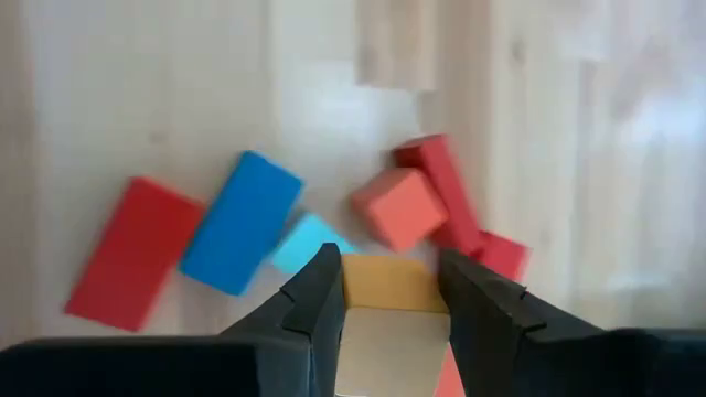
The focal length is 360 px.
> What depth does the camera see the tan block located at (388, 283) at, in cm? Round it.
9 centimeters
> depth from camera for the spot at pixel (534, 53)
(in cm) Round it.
22 centimeters
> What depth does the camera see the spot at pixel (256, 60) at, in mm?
165 millimeters
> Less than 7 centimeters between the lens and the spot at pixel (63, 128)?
no
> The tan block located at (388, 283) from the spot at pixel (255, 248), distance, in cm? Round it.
8 centimeters
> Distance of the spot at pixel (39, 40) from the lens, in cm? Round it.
14 centimeters
